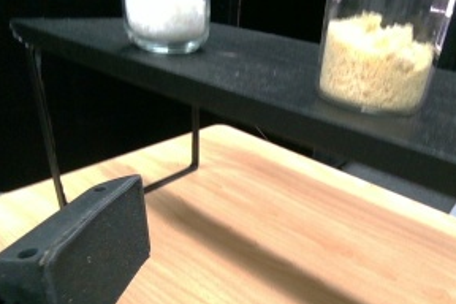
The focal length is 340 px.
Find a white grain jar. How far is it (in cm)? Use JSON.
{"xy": [167, 8], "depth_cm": 22.2}
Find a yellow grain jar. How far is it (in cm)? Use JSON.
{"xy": [377, 40], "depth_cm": 14.9}
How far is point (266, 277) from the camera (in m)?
0.35
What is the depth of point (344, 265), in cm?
37.8
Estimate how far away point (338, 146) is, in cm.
15.0
